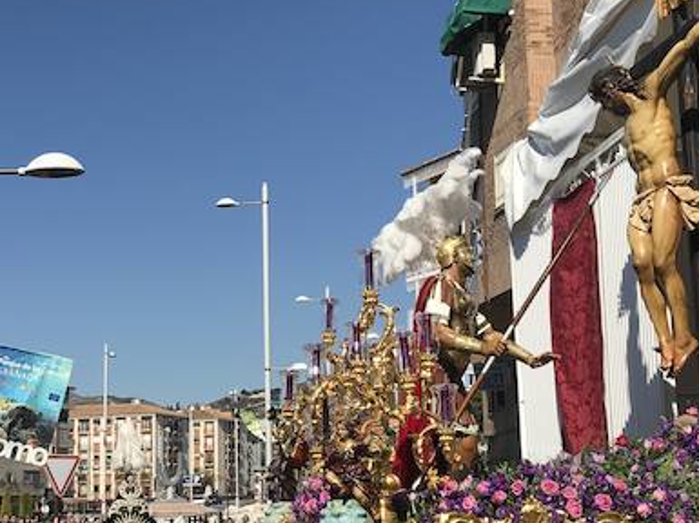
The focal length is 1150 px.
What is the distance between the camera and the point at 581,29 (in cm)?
1144

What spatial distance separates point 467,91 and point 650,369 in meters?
11.9

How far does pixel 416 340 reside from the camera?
9406mm

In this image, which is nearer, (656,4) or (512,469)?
(512,469)

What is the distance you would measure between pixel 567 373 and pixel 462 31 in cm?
822

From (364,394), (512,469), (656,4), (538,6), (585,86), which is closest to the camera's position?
(512,469)

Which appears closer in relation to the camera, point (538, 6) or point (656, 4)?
point (656, 4)

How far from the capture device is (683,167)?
29.9 feet

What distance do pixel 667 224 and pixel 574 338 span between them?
189 inches

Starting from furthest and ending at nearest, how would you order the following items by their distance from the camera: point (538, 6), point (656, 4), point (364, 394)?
point (538, 6)
point (656, 4)
point (364, 394)

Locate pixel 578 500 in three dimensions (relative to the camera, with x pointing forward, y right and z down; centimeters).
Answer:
(610, 121, 127)

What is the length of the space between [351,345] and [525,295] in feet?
19.9

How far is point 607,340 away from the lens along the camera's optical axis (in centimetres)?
1217

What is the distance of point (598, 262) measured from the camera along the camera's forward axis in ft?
41.1

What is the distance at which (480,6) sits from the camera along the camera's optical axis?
19.1 metres

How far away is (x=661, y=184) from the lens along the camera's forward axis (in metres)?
8.39

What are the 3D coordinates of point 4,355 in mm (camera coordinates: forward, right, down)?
(20147, -6151, 1670)

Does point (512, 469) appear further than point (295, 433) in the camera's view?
No

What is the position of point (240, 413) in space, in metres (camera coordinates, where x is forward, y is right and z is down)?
(31.08, -2.98, 4.15)

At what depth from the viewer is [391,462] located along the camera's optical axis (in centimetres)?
666

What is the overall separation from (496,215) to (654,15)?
9917 mm

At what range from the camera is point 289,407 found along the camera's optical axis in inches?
438

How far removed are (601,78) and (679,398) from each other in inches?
95.2
